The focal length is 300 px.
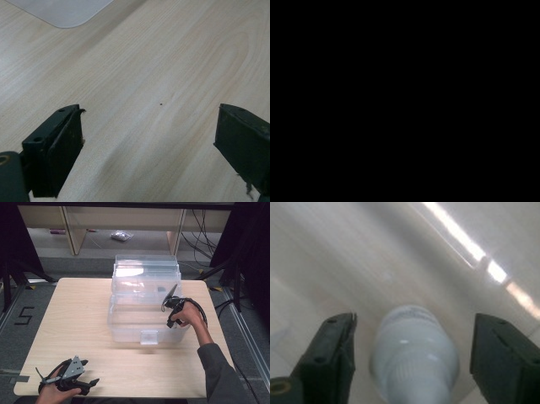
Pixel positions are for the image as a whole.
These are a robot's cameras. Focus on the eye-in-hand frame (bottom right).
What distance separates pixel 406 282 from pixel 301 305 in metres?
0.055

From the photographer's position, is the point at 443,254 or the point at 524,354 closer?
the point at 524,354

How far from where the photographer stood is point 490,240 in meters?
0.149

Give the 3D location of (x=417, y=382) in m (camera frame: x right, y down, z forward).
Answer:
(0.003, 0.020, 0.073)

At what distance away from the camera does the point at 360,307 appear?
5.95 inches

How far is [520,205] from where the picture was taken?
14.7 cm

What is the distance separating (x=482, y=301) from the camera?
154 millimetres

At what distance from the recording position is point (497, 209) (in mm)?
147

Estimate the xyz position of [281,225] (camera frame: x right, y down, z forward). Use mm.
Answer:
(-61, -38, 143)

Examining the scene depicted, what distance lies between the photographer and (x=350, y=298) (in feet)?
0.493

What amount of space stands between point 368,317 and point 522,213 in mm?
92

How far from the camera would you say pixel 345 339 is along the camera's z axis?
0.090 m

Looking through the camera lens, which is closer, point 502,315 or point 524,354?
point 524,354

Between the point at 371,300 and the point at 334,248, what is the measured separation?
32 millimetres

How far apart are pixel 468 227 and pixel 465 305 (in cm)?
3.9

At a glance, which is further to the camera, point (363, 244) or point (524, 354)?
point (363, 244)

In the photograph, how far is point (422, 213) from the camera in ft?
0.478
